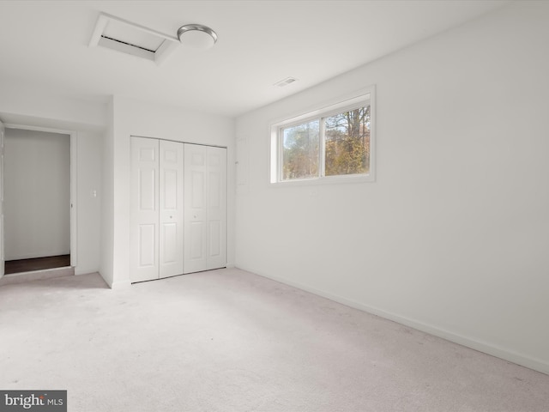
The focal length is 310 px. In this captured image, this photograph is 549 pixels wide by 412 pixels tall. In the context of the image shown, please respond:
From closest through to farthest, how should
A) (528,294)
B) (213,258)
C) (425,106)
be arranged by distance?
(528,294) → (425,106) → (213,258)

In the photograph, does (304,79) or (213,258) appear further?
(213,258)

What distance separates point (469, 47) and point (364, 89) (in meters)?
0.98

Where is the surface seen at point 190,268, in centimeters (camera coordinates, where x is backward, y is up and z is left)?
(-482, -98, 132)

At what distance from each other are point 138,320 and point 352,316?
82.5 inches

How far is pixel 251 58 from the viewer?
305 centimetres

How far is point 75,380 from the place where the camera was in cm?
195

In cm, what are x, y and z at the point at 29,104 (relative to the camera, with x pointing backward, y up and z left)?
(-377, 126, 303)

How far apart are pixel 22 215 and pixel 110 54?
4.09 metres

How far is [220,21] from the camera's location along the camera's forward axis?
242 centimetres

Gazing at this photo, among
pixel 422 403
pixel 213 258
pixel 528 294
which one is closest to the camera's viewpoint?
pixel 422 403

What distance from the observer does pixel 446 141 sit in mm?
2572

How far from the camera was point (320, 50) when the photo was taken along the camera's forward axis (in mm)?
2863

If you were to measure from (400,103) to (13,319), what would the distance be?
4214mm

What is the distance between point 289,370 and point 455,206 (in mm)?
1836

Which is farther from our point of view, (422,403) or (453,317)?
(453,317)

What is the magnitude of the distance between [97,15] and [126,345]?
2583mm

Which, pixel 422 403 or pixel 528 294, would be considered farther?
pixel 528 294

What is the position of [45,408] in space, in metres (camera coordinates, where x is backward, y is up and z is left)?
(-1.72, -1.14, 1.28)

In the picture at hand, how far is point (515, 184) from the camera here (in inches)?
86.8

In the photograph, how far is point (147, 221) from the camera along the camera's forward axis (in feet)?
14.3

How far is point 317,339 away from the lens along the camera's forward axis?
101 inches

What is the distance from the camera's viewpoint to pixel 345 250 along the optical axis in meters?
3.43
